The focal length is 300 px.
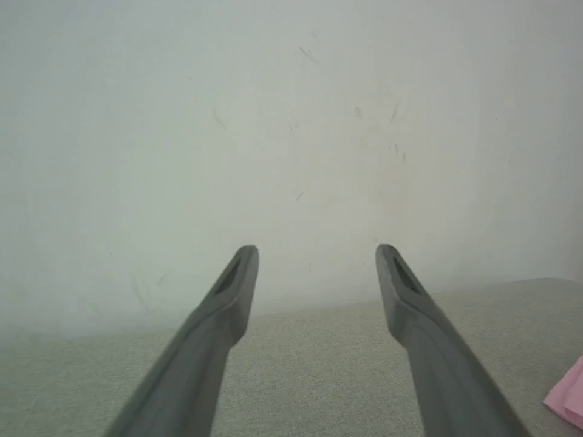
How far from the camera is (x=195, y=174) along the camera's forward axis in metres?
0.43

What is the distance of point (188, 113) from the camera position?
0.40m

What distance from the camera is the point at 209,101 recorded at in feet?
1.30

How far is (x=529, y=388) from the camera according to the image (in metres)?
0.26

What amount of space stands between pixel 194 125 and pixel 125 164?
9.8 centimetres

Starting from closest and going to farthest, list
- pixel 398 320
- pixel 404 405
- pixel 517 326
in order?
pixel 398 320, pixel 404 405, pixel 517 326

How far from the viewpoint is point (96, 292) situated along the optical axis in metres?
0.46

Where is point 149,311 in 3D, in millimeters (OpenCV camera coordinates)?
(-213, 140, 486)

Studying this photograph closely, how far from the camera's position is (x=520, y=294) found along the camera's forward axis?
45.0cm

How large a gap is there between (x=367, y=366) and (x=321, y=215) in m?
0.25

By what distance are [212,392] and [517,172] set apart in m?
0.71

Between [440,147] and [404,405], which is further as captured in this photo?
[440,147]

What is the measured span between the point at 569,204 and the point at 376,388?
0.73 meters

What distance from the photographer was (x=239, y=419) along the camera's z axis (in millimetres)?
242

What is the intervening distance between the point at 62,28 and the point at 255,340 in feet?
1.31

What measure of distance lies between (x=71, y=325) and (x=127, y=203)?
0.670ft

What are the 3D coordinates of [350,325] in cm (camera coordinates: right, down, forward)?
(7.2, 13.2, 36.8)

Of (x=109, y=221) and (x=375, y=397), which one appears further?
(x=109, y=221)

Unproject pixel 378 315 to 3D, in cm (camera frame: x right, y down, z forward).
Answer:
(11.3, 12.8, 38.7)

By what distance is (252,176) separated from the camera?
0.45 metres

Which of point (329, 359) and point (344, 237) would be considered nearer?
point (329, 359)

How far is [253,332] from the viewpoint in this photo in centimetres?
35.7

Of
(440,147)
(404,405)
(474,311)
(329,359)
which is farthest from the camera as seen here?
(440,147)
